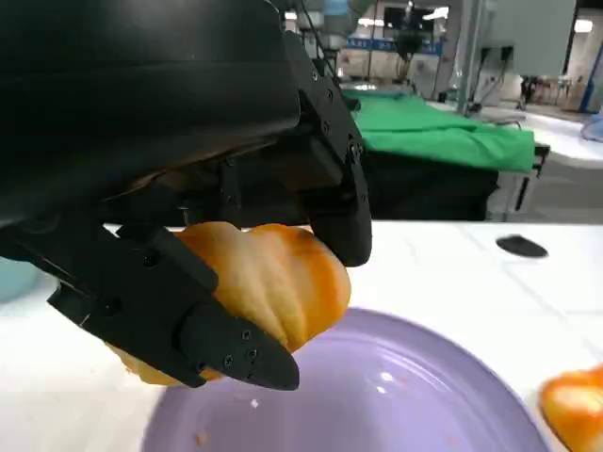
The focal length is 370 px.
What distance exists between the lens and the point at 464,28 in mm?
1161

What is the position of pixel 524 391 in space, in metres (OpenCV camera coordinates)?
(0.145, 0.110, 0.245)

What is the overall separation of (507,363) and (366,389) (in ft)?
0.372

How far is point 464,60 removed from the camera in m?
1.178

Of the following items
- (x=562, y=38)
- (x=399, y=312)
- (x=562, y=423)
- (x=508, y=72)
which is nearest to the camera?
(x=562, y=423)

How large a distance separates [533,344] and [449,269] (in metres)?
0.121

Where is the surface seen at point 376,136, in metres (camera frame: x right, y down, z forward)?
(0.122, -0.161, 0.652)

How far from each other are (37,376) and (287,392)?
162mm

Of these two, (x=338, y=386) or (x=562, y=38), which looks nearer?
(x=338, y=386)

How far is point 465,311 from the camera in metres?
0.328

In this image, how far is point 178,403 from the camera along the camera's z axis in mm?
204

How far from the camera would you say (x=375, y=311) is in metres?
0.275

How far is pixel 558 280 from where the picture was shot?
0.388 metres

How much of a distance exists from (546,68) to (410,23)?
4294mm

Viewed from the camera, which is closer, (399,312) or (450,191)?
(399,312)

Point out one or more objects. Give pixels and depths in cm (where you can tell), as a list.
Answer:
- bread (252, 282)
- plate (396, 400): 22.9 cm

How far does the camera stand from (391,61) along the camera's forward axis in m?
4.738

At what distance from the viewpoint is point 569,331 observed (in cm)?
30.6
